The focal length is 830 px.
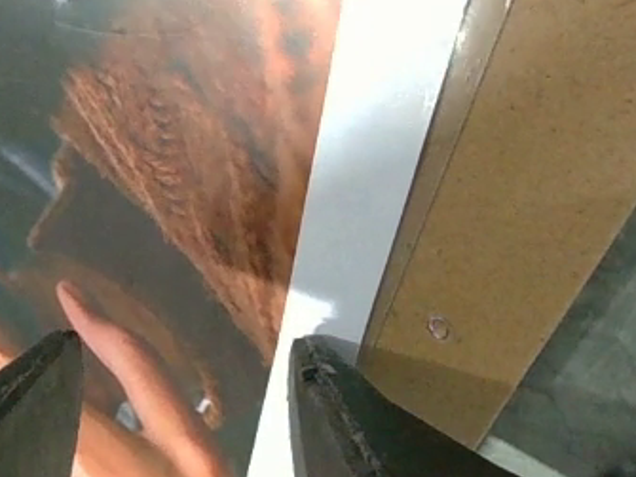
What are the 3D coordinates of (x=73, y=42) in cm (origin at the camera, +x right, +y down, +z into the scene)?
(-4.2, -3.3, 13.6)

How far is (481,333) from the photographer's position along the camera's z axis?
0.424 ft

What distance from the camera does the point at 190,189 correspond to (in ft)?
0.469

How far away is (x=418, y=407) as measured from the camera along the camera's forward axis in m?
0.145

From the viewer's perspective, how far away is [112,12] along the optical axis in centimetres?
12.8

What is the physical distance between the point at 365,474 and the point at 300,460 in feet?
0.137

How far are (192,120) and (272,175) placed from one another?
16 millimetres

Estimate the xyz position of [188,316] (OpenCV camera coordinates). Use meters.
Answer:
(-0.026, 0.016, 0.164)

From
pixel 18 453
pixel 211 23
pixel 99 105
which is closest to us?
pixel 18 453

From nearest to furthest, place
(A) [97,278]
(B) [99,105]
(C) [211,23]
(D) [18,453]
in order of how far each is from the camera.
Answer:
(D) [18,453] < (C) [211,23] < (B) [99,105] < (A) [97,278]

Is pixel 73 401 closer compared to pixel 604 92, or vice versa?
pixel 604 92

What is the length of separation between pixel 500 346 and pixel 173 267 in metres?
0.063

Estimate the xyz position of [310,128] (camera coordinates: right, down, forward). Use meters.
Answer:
(-0.002, -0.016, 0.122)

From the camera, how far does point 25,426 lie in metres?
0.101

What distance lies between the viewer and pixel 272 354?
157mm

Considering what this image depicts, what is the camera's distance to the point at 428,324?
0.134 meters

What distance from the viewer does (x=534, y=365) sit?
0.128 meters

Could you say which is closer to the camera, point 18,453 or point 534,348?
point 18,453

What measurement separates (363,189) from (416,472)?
5.1cm

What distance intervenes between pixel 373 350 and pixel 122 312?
0.205 feet

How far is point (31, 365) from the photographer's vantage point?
0.120m

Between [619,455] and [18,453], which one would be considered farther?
[619,455]

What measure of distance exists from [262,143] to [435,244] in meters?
0.030
